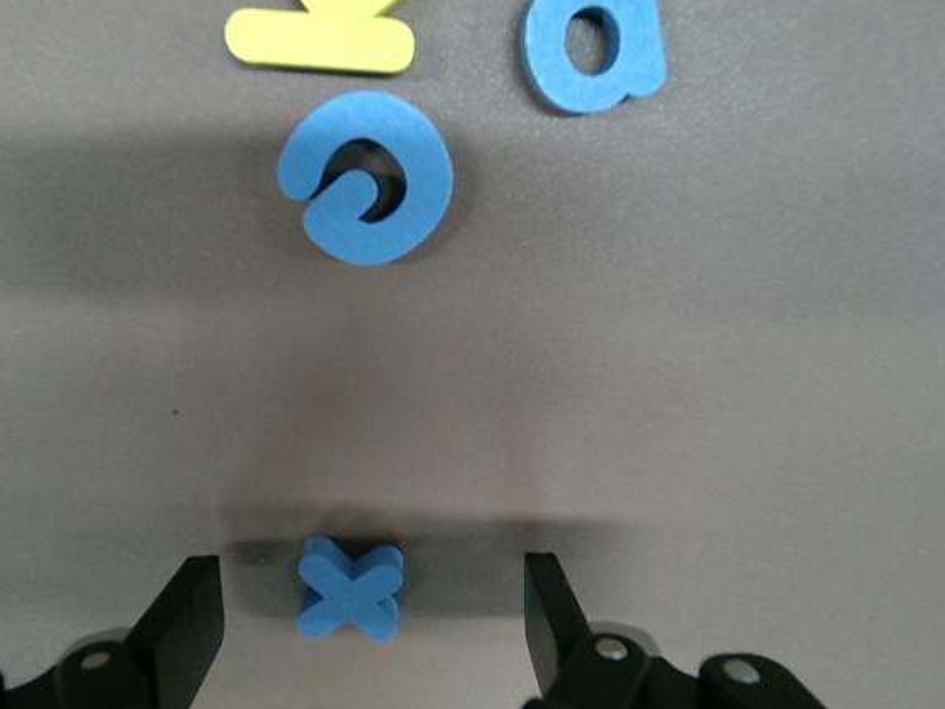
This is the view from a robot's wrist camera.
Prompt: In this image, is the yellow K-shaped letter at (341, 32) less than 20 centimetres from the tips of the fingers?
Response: yes

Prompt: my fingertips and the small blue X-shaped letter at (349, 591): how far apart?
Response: 0.6 inches

